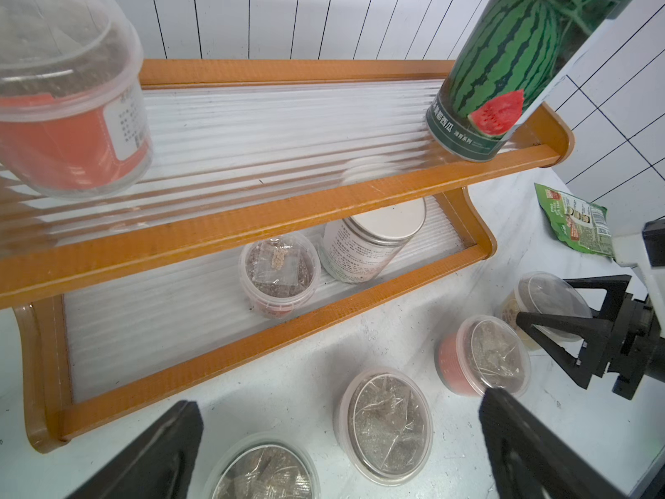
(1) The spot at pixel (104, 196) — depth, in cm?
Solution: 14.3 centimetres
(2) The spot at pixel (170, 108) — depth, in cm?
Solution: 18.2 centimetres
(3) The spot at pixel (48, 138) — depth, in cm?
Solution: 10.3 centimetres
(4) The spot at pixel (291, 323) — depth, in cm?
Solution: 27.7 centimetres
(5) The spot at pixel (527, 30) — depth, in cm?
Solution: 17.6 centimetres
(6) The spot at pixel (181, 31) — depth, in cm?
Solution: 39.7 centimetres
